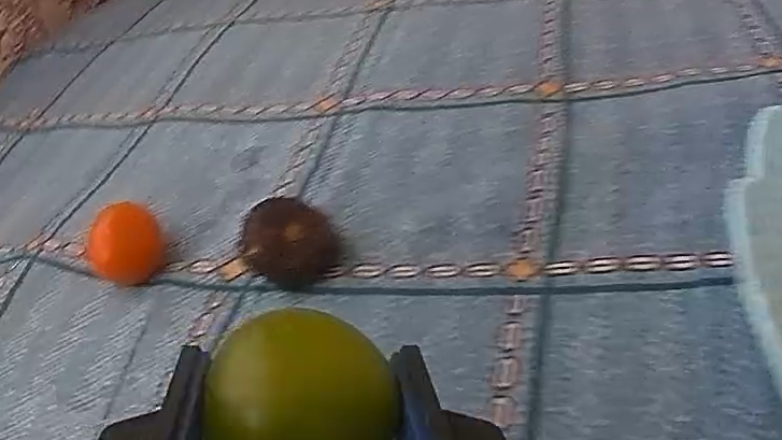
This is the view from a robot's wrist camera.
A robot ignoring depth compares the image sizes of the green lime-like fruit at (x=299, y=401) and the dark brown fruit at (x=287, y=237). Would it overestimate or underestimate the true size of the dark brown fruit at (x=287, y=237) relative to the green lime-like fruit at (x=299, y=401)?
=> underestimate
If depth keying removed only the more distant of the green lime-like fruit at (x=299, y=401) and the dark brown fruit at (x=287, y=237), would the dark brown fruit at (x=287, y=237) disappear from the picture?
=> yes
